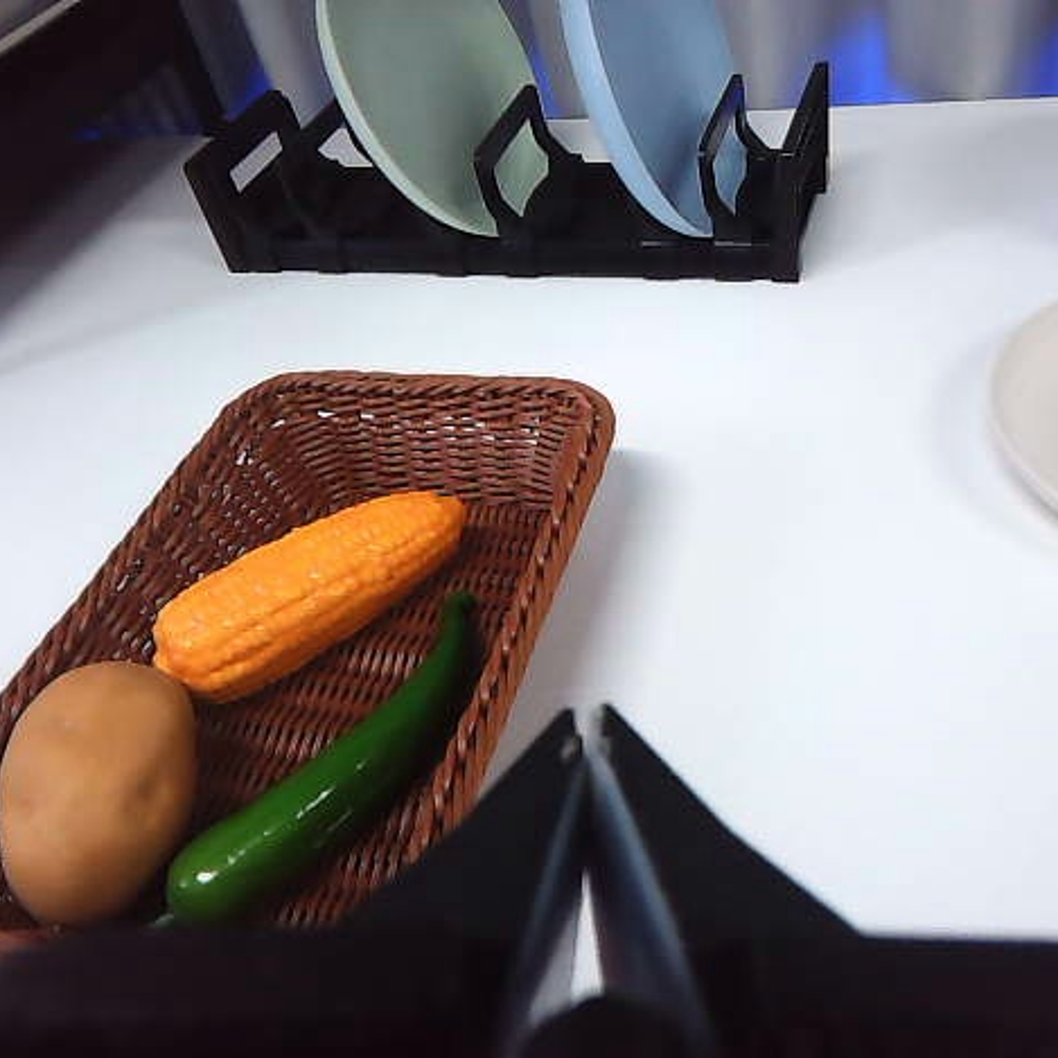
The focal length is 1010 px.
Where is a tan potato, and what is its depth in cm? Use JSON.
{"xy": [93, 786], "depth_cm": 32.9}
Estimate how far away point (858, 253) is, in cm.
60.5
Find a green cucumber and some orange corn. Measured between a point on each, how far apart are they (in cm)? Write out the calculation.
Green cucumber: at (328, 790), depth: about 34.5 cm
Orange corn: at (305, 589), depth: about 40.2 cm
Gap in the image plane: about 6.9 cm
Depth gap = 40.2 - 34.5 = 5.7 cm
Straight-line distance = sqrt(gap in the image plane^2 + depth gap^2) = sqrt(6.9^2 + 5.7^2) = 8.9 cm
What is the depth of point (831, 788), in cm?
36.8
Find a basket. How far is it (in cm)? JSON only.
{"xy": [526, 443], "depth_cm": 46.4}
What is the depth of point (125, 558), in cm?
42.1
